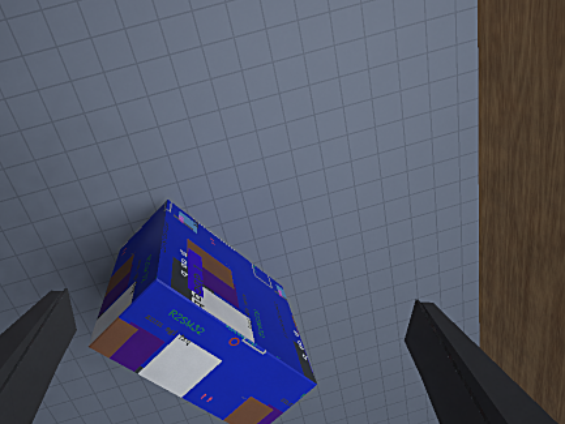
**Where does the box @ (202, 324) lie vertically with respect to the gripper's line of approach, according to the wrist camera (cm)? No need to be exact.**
Down: 10 cm

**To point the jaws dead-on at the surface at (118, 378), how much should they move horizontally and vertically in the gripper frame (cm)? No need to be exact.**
Left: 12 cm, down: 26 cm

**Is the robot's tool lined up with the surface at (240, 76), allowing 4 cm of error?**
Yes

